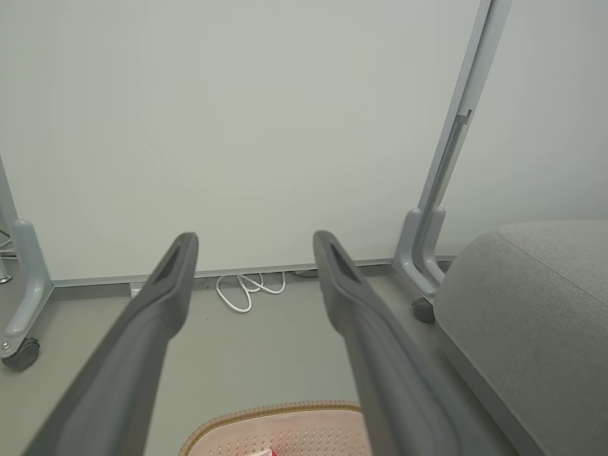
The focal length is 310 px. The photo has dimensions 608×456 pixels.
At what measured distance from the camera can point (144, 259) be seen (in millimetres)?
717

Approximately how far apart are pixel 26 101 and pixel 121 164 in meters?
0.194

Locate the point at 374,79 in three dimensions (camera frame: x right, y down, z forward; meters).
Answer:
(0.151, -0.319, 0.670)

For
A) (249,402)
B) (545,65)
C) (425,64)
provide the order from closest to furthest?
(249,402), (425,64), (545,65)

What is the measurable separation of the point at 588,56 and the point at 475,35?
0.338 meters

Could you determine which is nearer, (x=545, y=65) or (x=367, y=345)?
(x=367, y=345)

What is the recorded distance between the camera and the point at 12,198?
558 millimetres

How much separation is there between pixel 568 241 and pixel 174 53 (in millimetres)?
752

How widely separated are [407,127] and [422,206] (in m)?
0.241

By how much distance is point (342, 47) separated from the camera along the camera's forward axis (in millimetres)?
618

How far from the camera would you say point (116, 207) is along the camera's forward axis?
0.634 meters

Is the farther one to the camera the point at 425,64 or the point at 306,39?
the point at 425,64

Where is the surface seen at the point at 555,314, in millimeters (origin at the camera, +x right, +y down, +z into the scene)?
(353, 122, 467)

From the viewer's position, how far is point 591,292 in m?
0.450

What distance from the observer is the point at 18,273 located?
0.777 m

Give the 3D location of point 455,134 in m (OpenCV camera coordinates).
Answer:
(0.377, -0.234, 0.805)

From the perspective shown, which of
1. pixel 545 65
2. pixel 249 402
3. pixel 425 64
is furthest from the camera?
pixel 545 65

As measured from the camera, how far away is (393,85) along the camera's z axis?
0.691 metres

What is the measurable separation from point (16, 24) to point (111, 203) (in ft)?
1.164

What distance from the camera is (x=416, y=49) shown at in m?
0.666

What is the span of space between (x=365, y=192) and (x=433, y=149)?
198mm

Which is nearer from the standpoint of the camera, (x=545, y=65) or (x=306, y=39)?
(x=306, y=39)

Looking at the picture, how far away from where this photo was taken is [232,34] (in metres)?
0.545
